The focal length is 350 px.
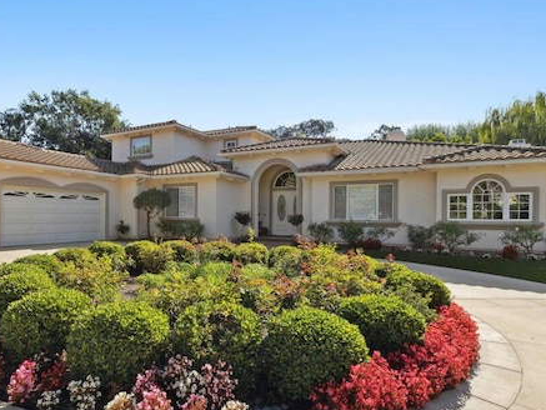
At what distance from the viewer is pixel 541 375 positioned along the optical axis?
166 inches

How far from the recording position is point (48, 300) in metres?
3.51

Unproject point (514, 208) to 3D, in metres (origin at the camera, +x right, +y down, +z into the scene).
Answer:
(8.76, 0.16, 14.22)

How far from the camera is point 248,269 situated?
282 inches

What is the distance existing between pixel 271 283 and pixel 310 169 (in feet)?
38.5

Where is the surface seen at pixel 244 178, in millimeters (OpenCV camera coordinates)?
(-1580, -1361, 17904)

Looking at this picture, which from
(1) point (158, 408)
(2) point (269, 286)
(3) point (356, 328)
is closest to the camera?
(1) point (158, 408)

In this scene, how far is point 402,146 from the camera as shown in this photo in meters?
19.0

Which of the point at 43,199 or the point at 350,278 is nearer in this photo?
the point at 350,278

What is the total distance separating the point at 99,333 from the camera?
3.04 metres

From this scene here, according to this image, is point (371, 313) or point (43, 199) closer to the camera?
point (371, 313)

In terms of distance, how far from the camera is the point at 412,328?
13.1 feet

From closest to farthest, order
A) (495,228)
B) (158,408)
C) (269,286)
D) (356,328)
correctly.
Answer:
(158,408), (356,328), (269,286), (495,228)

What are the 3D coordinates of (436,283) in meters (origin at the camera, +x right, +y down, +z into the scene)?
(2.48, 1.22, 5.72)

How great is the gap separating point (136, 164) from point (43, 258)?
15.8 metres

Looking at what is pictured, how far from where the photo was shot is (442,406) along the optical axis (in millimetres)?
3416

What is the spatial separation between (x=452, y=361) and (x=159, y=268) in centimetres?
599

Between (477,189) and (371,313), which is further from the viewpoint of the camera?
(477,189)

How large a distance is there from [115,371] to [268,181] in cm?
1700

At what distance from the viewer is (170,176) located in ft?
57.9

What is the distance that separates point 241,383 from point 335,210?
1390cm

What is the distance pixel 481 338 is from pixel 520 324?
1.29m

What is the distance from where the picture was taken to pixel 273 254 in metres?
8.36
